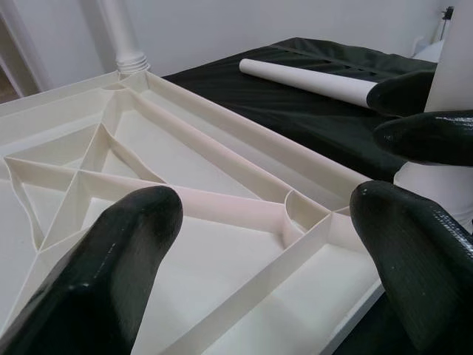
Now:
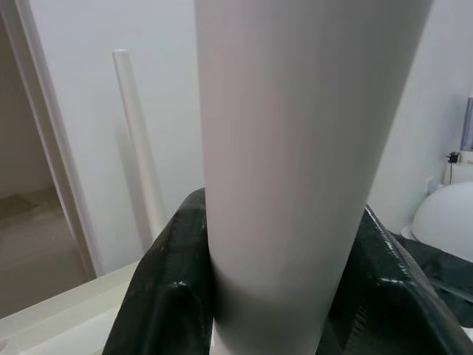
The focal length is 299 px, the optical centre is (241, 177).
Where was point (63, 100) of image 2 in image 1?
out of view
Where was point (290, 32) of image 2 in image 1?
out of view
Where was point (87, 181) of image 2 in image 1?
out of view
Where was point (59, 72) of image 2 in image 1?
out of view
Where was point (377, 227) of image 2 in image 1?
on the gripper
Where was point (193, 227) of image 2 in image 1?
on the gripper
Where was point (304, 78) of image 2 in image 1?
out of view
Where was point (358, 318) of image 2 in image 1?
on the gripper
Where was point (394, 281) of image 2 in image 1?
moved
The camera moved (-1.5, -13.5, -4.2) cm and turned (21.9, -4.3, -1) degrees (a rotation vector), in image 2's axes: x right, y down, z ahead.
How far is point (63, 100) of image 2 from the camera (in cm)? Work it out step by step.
In image 1: out of view, so can't triangulate
Depth by eye ≈ 49.0 cm
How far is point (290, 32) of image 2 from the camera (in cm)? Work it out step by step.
In image 1: out of view, so can't triangulate
Depth by eye ≈ 4.6 cm
